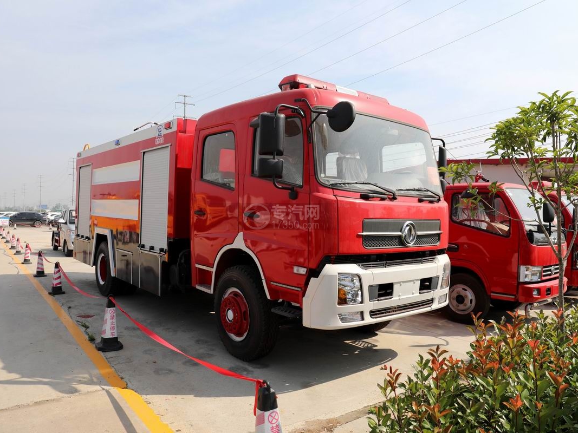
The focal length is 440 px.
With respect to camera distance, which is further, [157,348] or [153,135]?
[153,135]

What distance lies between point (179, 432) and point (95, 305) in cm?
489

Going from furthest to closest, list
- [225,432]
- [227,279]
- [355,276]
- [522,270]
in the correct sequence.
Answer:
[522,270] > [227,279] > [355,276] > [225,432]

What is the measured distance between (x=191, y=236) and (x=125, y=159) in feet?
8.72

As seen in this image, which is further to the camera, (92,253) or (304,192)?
(92,253)

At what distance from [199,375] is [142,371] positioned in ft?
2.05

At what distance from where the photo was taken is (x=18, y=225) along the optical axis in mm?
42039

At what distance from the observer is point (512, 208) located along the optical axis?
252 inches

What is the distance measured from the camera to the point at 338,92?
15.1 ft

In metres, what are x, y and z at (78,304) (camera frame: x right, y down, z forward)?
(-3.67, 1.53, 7.60)

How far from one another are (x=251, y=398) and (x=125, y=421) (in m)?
1.09

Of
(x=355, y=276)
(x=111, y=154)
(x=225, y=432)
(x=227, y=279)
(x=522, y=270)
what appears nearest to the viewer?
(x=225, y=432)

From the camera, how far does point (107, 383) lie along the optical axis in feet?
13.9

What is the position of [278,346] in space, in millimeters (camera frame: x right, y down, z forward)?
(-128, 1614, 5444)

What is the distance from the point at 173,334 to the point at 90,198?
4.43 metres

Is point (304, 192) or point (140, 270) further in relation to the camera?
point (140, 270)

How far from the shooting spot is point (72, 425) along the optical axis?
3408 millimetres

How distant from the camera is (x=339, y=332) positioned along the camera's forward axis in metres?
6.16

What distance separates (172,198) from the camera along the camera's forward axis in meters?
5.97

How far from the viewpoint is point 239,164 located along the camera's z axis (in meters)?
4.88

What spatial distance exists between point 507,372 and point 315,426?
168 centimetres

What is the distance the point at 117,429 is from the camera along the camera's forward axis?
3.36 meters

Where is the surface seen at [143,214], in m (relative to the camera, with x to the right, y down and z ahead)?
(-2.22, -0.03, 6.67)
